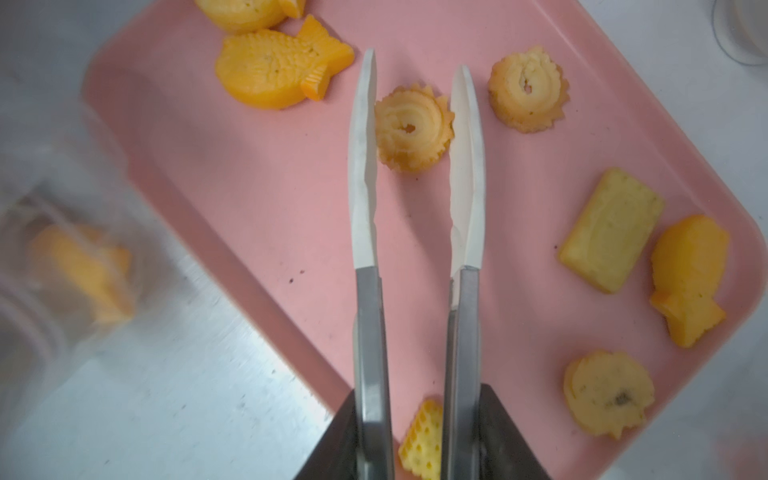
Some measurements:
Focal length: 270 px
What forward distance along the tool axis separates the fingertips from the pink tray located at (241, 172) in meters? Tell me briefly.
0.081 m more.
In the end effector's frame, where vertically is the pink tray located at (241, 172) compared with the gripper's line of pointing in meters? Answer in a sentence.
That's 0.058 m up, gripper frame.
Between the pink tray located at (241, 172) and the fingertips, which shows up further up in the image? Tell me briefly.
The pink tray located at (241, 172) is further up in the image.
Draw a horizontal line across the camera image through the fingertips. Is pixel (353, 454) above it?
No.
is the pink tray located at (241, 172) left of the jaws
Yes
